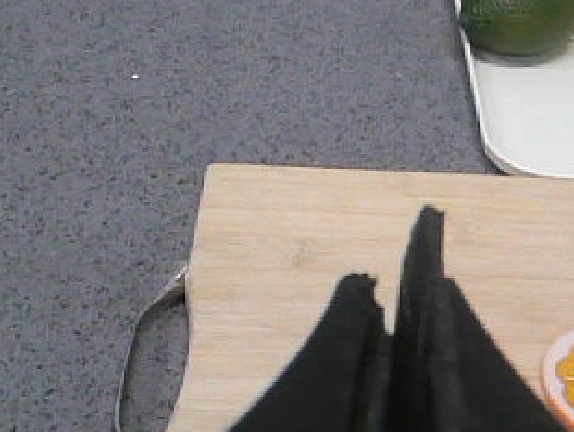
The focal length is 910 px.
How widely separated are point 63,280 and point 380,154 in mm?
172

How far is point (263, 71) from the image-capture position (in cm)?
53.9

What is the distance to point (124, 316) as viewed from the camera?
0.40 meters

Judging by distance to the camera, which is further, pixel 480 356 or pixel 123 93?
pixel 123 93

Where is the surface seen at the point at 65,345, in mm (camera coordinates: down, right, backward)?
(50, -86, -382)

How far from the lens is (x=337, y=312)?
11.3 centimetres

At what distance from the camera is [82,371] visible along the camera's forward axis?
0.37m

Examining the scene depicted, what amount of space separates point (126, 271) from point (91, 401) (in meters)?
0.07

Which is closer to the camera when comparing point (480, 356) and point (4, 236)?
point (480, 356)

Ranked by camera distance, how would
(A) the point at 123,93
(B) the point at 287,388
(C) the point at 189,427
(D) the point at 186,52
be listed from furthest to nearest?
(D) the point at 186,52, (A) the point at 123,93, (C) the point at 189,427, (B) the point at 287,388

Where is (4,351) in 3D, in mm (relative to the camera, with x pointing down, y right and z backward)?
(51, -108, -379)

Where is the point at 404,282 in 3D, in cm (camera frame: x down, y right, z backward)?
(1.0, 1.8, -13.7)

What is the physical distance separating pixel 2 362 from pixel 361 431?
31.1 centimetres

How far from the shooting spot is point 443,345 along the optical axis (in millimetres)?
99

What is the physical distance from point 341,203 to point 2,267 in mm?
149

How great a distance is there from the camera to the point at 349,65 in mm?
548

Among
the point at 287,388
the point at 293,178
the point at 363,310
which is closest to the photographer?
the point at 287,388

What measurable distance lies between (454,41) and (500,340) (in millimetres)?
265

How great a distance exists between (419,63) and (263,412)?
487mm

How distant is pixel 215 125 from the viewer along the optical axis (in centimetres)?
49.6

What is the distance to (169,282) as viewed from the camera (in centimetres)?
40.0

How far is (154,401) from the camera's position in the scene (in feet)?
1.19
